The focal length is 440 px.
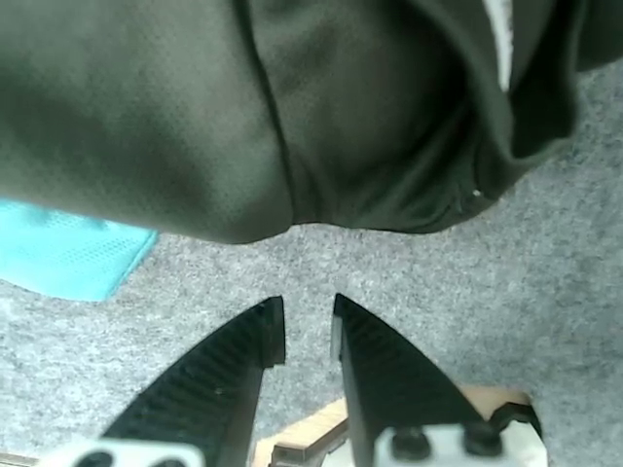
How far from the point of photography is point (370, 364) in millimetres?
102

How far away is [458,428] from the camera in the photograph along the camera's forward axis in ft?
0.262

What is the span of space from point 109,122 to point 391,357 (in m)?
0.078

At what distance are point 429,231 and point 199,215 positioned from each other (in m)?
0.054

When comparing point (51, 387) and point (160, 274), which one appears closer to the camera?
point (160, 274)

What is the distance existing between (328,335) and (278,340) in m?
0.058

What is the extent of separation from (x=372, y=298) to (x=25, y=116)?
0.431ft

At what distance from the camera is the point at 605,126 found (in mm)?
149

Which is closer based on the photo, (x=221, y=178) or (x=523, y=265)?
(x=221, y=178)

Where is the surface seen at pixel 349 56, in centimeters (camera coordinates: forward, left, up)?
(8.5, -0.8, 3.5)

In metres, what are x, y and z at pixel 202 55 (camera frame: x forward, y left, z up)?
(0.080, 0.019, 0.033)

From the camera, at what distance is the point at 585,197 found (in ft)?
0.524

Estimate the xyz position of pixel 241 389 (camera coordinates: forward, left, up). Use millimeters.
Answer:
(93, 14, -33)

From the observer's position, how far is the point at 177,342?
181mm

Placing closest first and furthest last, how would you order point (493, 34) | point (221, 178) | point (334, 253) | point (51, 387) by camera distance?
1. point (493, 34)
2. point (221, 178)
3. point (334, 253)
4. point (51, 387)

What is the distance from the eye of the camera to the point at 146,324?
177 mm

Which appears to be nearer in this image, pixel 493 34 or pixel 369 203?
pixel 493 34

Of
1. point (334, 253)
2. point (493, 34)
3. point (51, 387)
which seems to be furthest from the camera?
point (51, 387)

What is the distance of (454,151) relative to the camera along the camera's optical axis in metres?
0.093

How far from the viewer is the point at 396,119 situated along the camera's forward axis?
0.095 meters

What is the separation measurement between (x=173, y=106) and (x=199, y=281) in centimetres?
9.7

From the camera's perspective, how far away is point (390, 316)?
17.5 centimetres

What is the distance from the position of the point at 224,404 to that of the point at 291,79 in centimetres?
6.6
